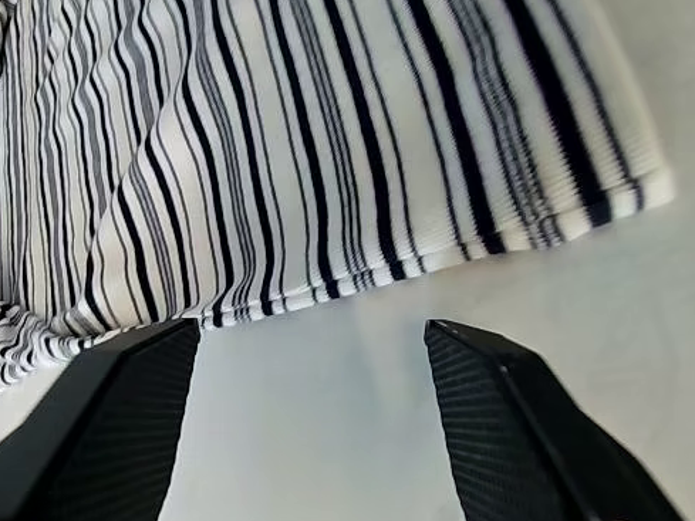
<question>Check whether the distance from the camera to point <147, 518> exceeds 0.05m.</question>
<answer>yes</answer>
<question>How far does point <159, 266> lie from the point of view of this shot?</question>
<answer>16.8cm</answer>
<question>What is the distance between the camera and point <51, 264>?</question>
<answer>21.3cm</answer>
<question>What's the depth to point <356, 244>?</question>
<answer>12.5cm</answer>
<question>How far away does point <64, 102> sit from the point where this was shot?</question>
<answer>23.9cm</answer>
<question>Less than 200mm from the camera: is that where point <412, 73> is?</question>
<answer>yes</answer>
